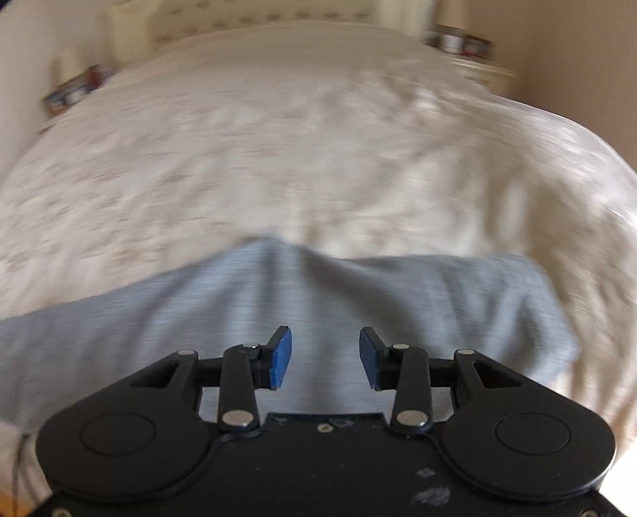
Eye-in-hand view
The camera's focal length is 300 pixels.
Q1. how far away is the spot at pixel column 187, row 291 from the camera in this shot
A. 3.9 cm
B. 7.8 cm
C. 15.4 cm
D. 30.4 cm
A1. D.

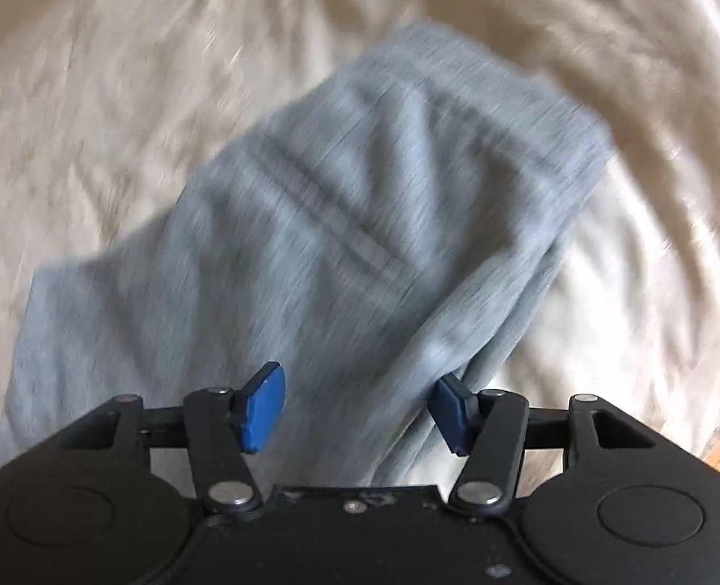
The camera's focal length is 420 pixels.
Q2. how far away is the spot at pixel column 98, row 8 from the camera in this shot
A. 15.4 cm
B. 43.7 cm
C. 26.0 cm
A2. B.

